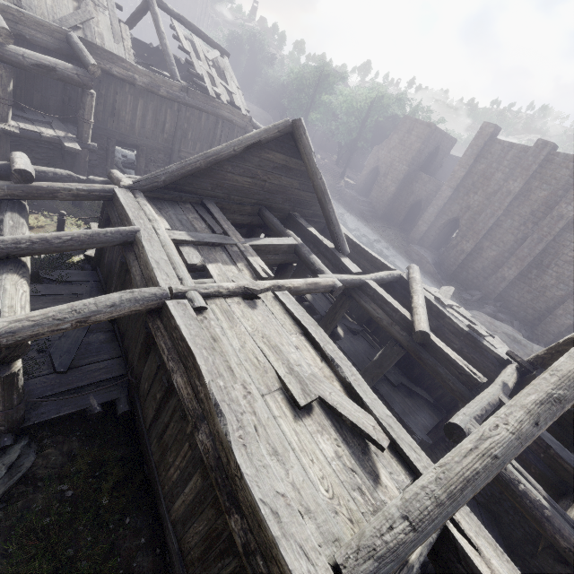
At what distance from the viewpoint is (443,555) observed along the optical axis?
391cm

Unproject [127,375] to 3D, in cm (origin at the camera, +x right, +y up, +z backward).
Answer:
(-344, -191, -620)

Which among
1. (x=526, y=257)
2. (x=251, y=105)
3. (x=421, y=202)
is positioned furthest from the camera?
(x=251, y=105)

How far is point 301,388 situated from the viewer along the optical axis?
468 centimetres

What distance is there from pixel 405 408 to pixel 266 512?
8.16 metres

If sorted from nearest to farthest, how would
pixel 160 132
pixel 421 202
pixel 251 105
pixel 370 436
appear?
pixel 370 436
pixel 160 132
pixel 421 202
pixel 251 105

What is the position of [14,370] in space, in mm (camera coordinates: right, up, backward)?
(-4220, -1300, -4449)

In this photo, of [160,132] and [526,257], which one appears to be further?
[526,257]

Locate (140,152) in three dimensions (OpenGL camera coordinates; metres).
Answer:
(-7.53, 6.89, -14.74)

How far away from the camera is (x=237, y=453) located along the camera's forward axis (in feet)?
11.6

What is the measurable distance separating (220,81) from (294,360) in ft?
59.3

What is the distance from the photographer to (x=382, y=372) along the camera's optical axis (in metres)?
9.41

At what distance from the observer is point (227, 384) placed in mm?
4234

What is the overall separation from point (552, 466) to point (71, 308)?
989 cm

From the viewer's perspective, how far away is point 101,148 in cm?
1350

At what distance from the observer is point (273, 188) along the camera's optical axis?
1073cm

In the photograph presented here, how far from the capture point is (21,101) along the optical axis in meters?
10.9

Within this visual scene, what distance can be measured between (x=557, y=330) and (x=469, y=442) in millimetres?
26729

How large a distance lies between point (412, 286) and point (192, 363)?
815cm

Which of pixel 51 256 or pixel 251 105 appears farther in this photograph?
pixel 251 105

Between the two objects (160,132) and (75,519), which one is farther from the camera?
(160,132)

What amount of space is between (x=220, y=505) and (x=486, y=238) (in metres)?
30.7

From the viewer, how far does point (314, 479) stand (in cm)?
374
